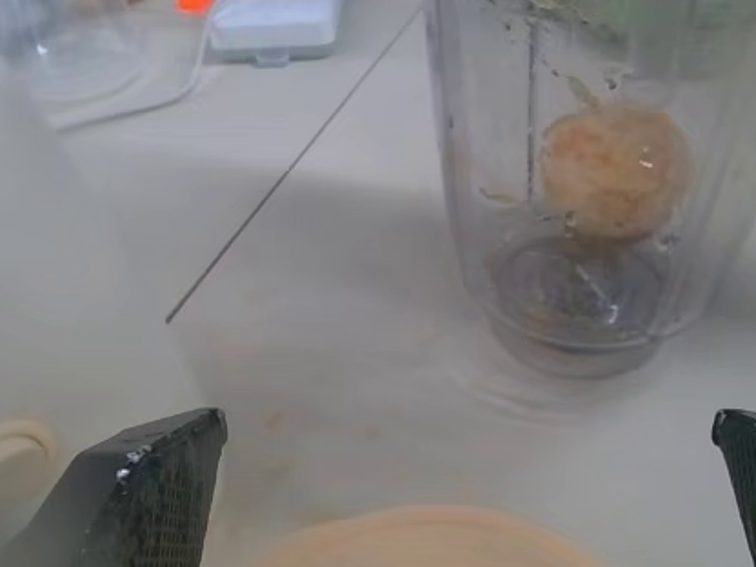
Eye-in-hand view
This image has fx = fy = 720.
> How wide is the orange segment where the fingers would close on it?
4.1 centimeters
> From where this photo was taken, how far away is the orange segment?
20.0 centimeters
